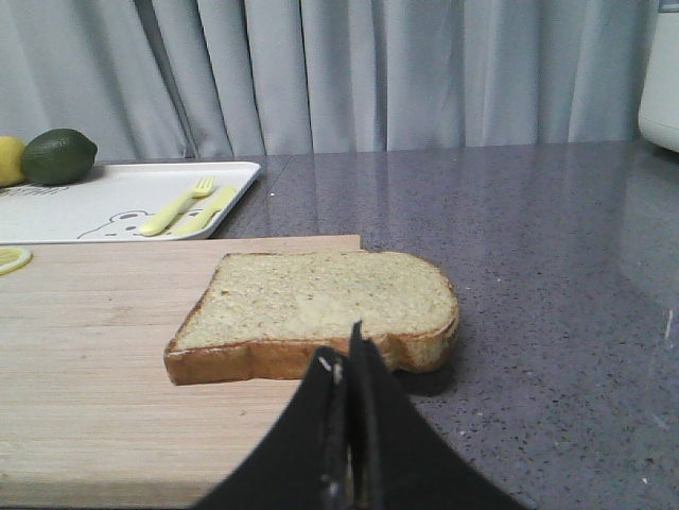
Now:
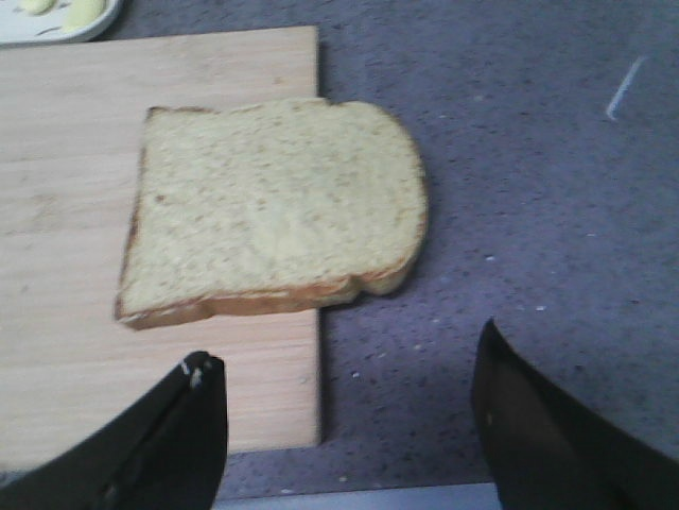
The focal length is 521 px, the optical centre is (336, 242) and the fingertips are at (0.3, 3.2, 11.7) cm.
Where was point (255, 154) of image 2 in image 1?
[307, 273]
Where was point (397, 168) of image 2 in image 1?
[429, 283]
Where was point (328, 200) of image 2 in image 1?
[368, 296]
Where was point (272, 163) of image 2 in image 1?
[321, 277]
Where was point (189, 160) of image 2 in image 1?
[252, 276]
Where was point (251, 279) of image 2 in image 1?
[295, 334]
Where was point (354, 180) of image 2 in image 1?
[391, 287]
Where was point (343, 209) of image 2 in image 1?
[381, 301]
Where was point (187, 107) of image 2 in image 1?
[256, 253]
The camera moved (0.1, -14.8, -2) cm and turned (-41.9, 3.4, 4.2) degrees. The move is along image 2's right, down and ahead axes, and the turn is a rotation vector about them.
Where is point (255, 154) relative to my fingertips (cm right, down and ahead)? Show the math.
In image 1: (307, 273)
Lens distortion: small
With the camera's turn undone = (307, 273) rotated by (41.9, -3.4, -4.2) degrees = (248, -169)
Disparity in y = -169 - 154 = -323 px
Pixels from centre = -169 - 242 = -411 px
Depth = (focal length * move down - pixels from centre * move ahead) / disparity = (521 * (-14.8) - (-411) * (-2)) / (-323) = (-7710.8 - 822) / (-323) = -8532.8 / (-323) = 26.4 cm
Right of the camera = (x - centre x) * depth / focal length = (255 - 336) * 26.4 / 521 = -4.1 cm
Down from the camera = (y - centre y) * depth / focal length = (154 - 242) * 26.4 / 521 = -4.5 cm
Offset = (right, down, depth) - fingertips = (-4.1, -4.5, 26.4) - (0.3, 3.2, 11.7) = (-4.4, -7.7, 14.7) cm
Between the fingers? no
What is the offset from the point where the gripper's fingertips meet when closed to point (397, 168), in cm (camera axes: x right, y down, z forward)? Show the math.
In image 1: (429, 283)
Lens distortion: small
With the camera's turn undone = (429, 283) rotated by (41.9, -3.4, -4.2) degrees = (402, -163)
Disparity in y = -163 - 168 = -331 px
Pixels from centre = -163 - 242 = -405 px
Depth = (focal length * move down - pixels from centre * move ahead) / disparity = (521 * (-14.8) - (-405) * (-2)) / (-331) = (-7710.8 - 810) / (-331) = -8520.8 / (-331) = 25.7 cm
Right of the camera = (x - centre x) * depth / focal length = (397 - 336) * 25.7 / 521 = 3.0 cm
Down from the camera = (y - centre y) * depth / focal length = (168 - 242) * 25.7 / 521 = -3.7 cm
Offset = (right, down, depth) - fingertips = (3.0, -3.7, 25.7) - (0.3, 3.2, 11.7) = (2.7, -6.9, 14.0) cm
Between the fingers? no
